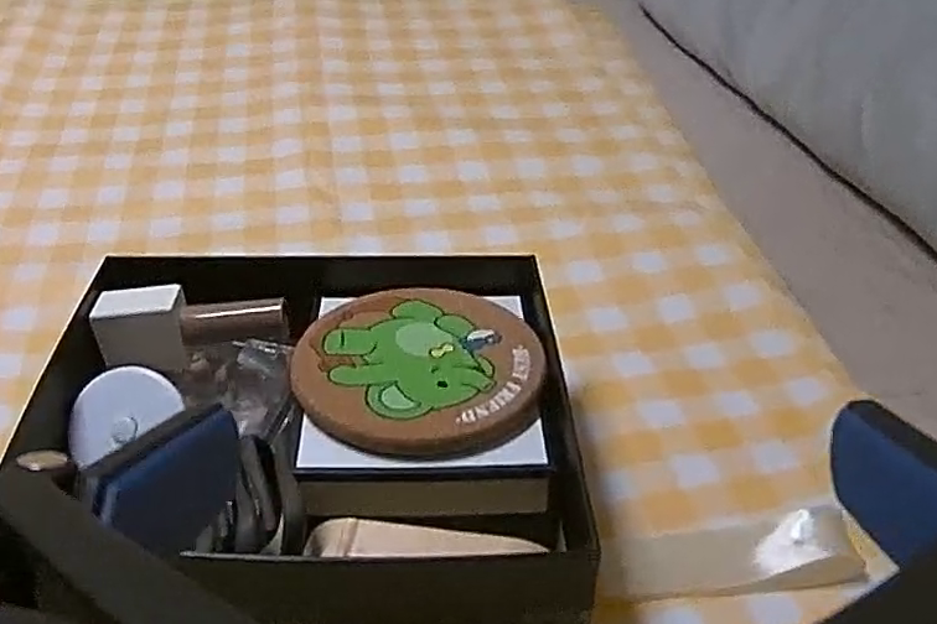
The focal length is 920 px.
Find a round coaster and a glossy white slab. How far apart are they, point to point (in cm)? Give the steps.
Round coaster: pixel (419, 369), depth ≈ 33.8 cm
Glossy white slab: pixel (425, 456), depth ≈ 30.6 cm
Gap in the image plane ≈ 2.5 cm
Depth gap = 33.8 − 30.6 = 3.2 cm
Total distance = √(gap in the image plane² + depth gap²) = √(2.5² + 3.2²) = 4.1 cm
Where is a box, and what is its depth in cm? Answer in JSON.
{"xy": [325, 573], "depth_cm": 24.0}
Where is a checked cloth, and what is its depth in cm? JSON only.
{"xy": [150, 114], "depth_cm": 62.0}
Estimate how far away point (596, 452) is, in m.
0.386
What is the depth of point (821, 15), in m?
0.661
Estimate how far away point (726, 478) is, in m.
0.374
